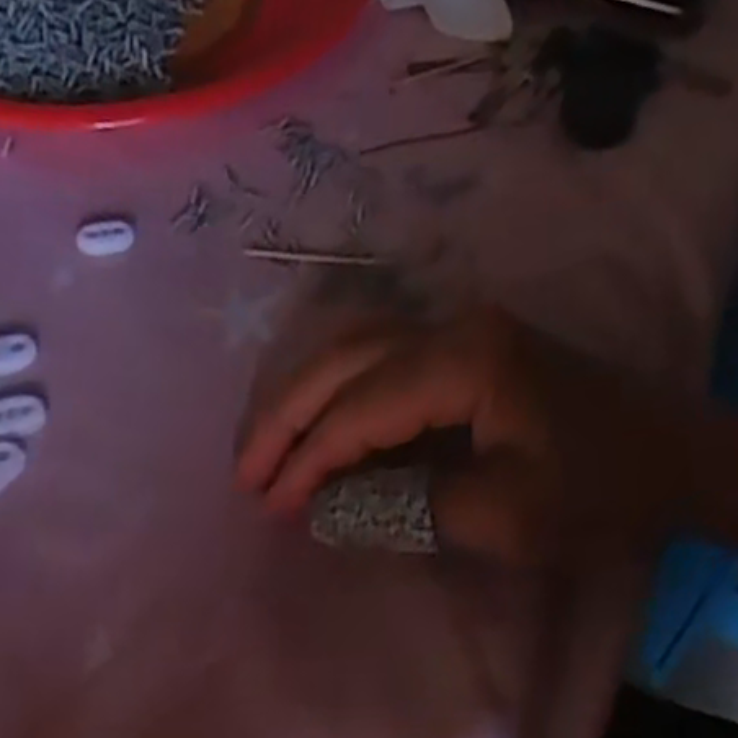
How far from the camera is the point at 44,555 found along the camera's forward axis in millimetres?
361

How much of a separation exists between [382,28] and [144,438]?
0.851 ft

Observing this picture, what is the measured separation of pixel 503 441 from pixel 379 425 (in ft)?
0.12

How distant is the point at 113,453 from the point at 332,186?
0.16 metres

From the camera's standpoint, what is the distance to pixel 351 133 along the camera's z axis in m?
0.50

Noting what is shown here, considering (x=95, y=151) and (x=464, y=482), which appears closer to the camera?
(x=464, y=482)

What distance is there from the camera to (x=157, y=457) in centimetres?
38.8

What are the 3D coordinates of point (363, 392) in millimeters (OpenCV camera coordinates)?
(-2, 7, 353)

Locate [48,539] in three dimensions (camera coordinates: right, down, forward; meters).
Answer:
(-0.102, 0.054, 0.366)

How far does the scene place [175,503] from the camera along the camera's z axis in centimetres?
37.6

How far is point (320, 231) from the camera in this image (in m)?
0.46

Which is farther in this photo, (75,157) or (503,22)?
(503,22)

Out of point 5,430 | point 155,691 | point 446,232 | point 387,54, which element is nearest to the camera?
point 155,691

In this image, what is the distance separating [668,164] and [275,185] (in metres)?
0.18

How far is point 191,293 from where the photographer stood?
43.5cm

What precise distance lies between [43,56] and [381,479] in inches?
10.80

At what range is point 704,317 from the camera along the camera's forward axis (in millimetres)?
436

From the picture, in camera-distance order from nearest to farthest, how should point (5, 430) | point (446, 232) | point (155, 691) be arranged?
1. point (155, 691)
2. point (5, 430)
3. point (446, 232)

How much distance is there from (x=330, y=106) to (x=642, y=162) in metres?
0.14

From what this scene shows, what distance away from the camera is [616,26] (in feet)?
1.82

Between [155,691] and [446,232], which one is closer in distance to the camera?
[155,691]

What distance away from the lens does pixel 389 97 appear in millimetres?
521

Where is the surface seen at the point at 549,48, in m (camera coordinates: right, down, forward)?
(0.088, -0.156, 0.540)
